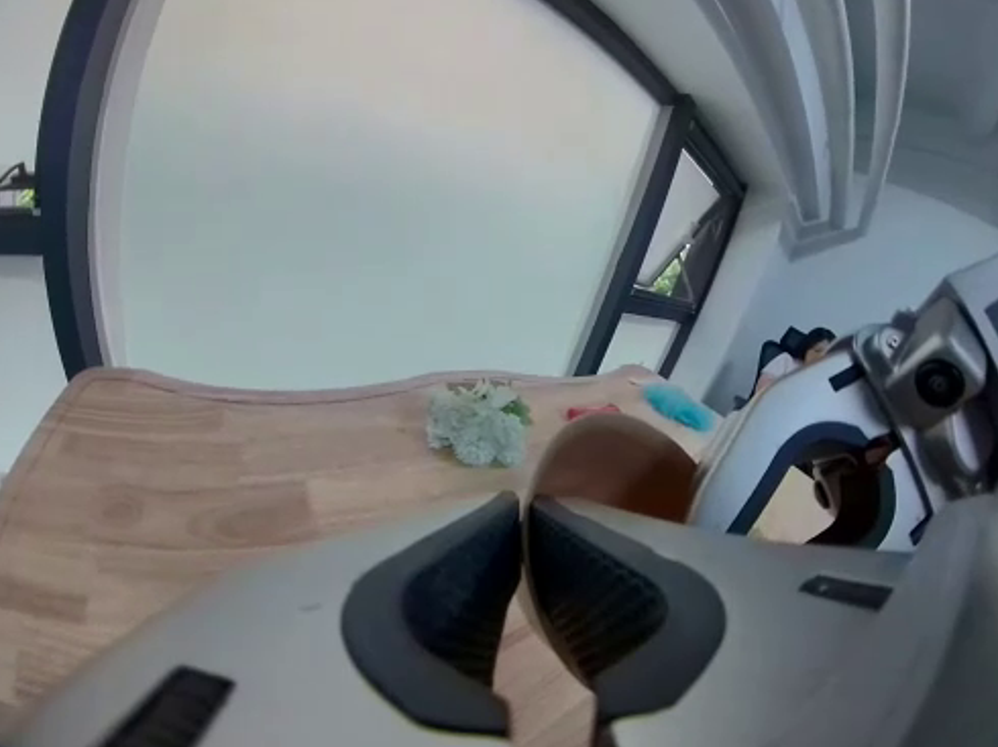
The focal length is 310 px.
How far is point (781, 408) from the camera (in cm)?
9.0
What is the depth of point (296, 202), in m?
0.556
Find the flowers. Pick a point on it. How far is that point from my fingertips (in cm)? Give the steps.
Where the fingertips would meet: at (539, 474), depth ≈ 11.0 cm
Flowers: at (477, 426), depth ≈ 38.0 cm
Forward = object depth - fingertip depth = 38.0 - 11.0 = 27.0 cm
Right of the fingertips ≈ -6.0 cm
Down from the fingertips ≈ 6.5 cm
Distance = sqrt(forward^2 + right^2 + down^2) = sqrt(27.0^2 + (-6.0)^2 + 6.5^2) = 28.4 cm
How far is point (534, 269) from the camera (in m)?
1.015
